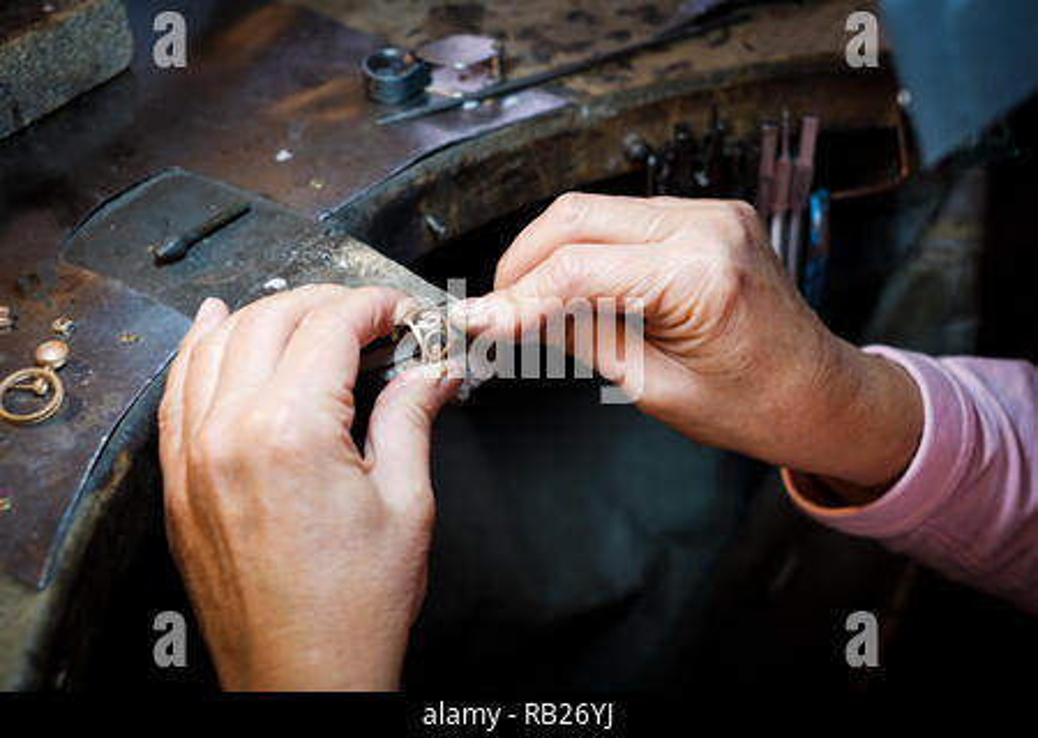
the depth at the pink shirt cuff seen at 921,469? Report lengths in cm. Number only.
44.1
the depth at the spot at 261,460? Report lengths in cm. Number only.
34.8
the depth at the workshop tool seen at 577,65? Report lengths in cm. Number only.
56.4
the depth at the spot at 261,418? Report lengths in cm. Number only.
35.1
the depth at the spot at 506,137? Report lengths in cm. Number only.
52.8
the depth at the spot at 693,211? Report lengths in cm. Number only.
40.5
